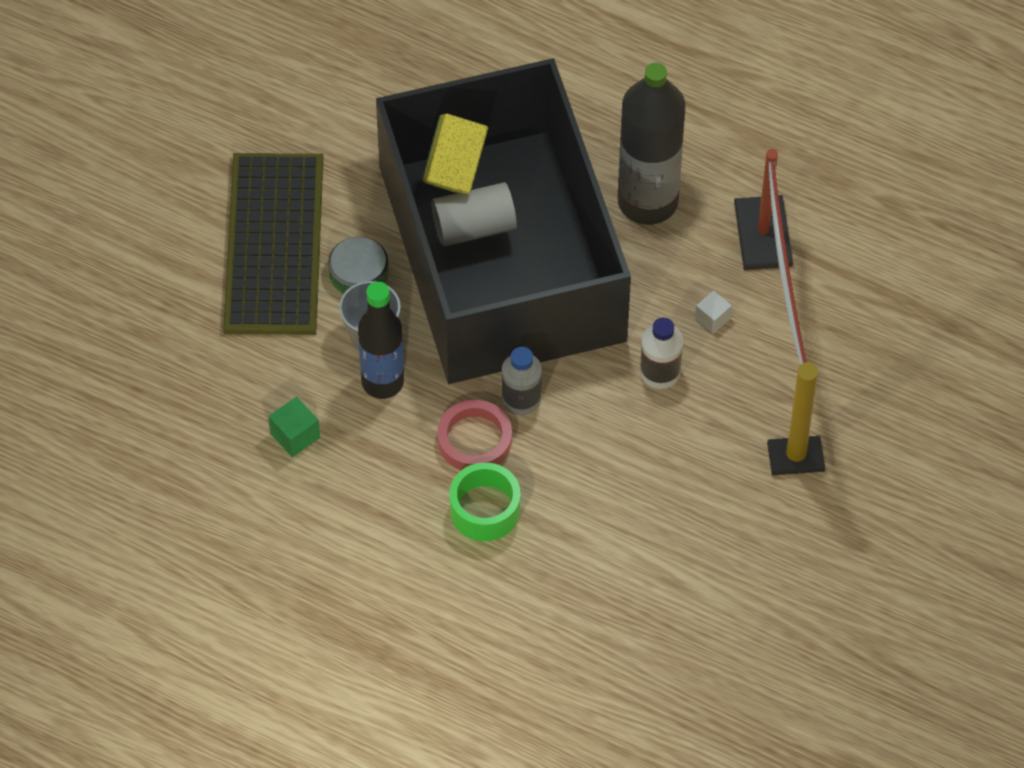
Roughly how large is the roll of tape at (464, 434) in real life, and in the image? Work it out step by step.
Physical span: about 10.2 cm
Opposite edges: (438, 439), (511, 427)
Span in the image = sqrt((511 - 438)^2 + (439 - 427)^2) = 74 px
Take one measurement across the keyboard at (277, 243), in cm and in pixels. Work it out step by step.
Physical span: about 12.9 cm
Opposite edges: (228, 241), (319, 245)
Span in the image = sqrt((319 - 228)^2 + (245 - 241)^2) = 91 px
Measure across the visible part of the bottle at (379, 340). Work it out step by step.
Physical span: about 5.8 cm
Opposite edges: (359, 341), (402, 339)
Span in the image = sqrt((402 - 359)^2 + (341 - 339)^2) = 43 px
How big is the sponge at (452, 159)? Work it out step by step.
Physical span: about 10.1 cm
Opposite edges: (445, 188), (464, 119)
Span in the image = sqrt((464 - 445)^2 + (188 - 119)^2) = 72 px
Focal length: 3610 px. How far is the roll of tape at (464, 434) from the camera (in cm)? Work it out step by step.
Depth = focal length * physical span / span in the image = 3610 * 10.2 / 74 = 497.6 cm
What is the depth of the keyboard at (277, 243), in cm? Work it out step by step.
Depth = focal length * physical span / span in the image = 3610 * 12.9 / 91 = 511.7 cm
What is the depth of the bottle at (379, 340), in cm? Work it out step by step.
Depth = focal length * physical span / span in the image = 3610 * 5.8 / 43 = 486.9 cm
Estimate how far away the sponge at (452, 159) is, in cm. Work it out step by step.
Depth = focal length * physical span / span in the image = 3610 * 10.1 / 72 = 506.4 cm
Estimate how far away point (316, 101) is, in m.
5.268
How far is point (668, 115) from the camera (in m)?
4.952
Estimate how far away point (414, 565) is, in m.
4.874
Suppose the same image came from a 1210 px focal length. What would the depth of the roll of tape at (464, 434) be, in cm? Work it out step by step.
Depth = focal length * physical span / span in the image = 1210 * 10.2 / 74 = 166.8 cm
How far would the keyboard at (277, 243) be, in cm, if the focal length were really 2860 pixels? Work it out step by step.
Depth = focal length * physical span / span in the image = 2860 * 12.9 / 91 = 405.4 cm
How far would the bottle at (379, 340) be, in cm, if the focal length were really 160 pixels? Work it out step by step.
Depth = focal length * physical span / span in the image = 160 * 5.8 / 43 = 21.6 cm
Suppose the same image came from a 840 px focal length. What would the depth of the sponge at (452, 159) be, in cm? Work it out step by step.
Depth = focal length * physical span / span in the image = 840 * 10.1 / 72 = 117.8 cm
